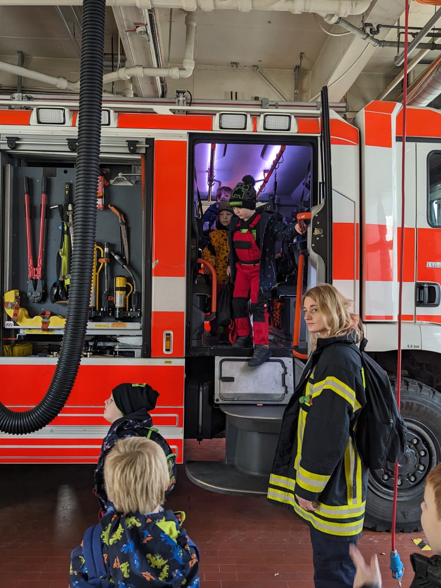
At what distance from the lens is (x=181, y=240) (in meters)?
3.52

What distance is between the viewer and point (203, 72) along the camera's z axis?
329 inches

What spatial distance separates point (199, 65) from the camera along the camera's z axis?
834 cm

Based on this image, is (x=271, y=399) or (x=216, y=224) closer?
(x=271, y=399)

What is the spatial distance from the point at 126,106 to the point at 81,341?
2019 millimetres

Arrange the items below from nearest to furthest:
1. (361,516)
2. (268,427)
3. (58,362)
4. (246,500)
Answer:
1. (361,516)
2. (58,362)
3. (268,427)
4. (246,500)

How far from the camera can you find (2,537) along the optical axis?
11.0 feet

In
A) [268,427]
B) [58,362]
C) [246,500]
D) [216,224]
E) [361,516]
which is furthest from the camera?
[216,224]

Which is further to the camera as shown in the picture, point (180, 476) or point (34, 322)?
point (180, 476)

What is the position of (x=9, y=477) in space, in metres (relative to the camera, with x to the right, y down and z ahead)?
(-2.06, 1.79, 4.45)

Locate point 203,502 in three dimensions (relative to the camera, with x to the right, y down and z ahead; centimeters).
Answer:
(-14, 182, 398)

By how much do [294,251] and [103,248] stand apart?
6.92 feet

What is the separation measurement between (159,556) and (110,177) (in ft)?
11.2

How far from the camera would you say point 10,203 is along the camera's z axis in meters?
3.75

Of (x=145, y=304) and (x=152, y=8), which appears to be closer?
(x=145, y=304)

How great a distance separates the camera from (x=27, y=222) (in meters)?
3.80

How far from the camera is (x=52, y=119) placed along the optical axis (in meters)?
3.43

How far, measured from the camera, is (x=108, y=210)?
3967mm

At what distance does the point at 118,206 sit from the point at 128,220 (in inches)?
5.7

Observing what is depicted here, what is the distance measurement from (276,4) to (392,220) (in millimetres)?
2598

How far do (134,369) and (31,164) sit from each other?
226 cm

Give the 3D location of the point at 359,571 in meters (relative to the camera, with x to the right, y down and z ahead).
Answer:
(0.42, 0.84, 1.37)

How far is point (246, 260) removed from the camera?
430 cm
